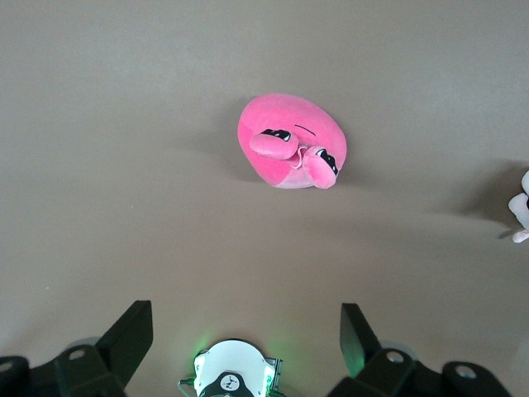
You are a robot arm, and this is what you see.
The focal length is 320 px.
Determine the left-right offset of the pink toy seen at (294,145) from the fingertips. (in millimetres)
For the pink toy seen at (294,145): 46 millimetres right.
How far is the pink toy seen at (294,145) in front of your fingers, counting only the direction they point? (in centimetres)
26.0 centimetres.
